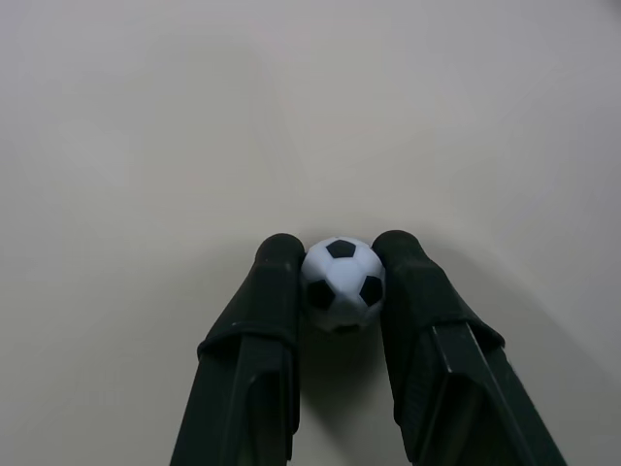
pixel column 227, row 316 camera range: 6.6cm.
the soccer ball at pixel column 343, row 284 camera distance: 7.7cm.
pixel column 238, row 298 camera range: 6.9cm.
